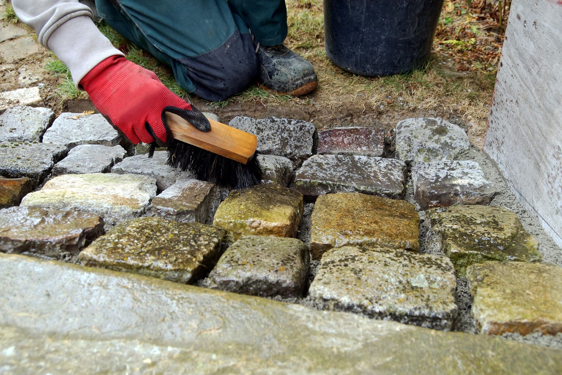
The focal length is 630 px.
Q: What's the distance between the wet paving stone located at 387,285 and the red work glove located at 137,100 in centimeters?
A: 41.4 centimeters
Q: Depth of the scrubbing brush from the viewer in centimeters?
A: 88.8 centimeters
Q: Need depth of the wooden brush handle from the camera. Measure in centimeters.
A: 86.2 centimeters
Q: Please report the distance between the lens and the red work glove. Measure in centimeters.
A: 84.8 centimeters
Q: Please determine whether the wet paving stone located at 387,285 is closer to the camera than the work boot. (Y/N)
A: Y
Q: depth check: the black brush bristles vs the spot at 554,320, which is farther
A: The black brush bristles
